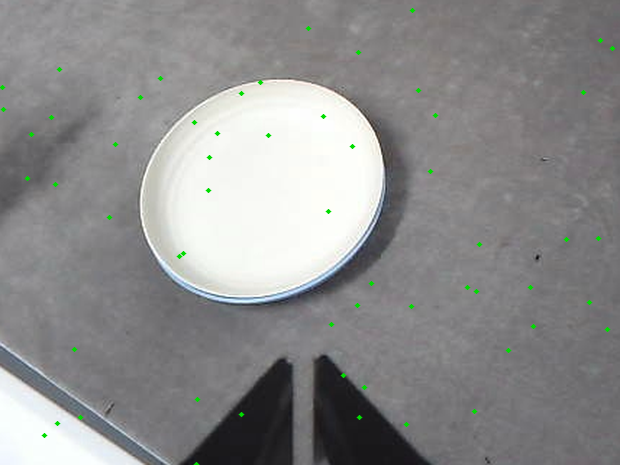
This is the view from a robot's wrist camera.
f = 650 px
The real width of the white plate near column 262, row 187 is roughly 202 mm.
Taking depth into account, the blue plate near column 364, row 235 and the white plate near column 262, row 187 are 109 mm apart.
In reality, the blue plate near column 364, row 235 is 202 mm wide.
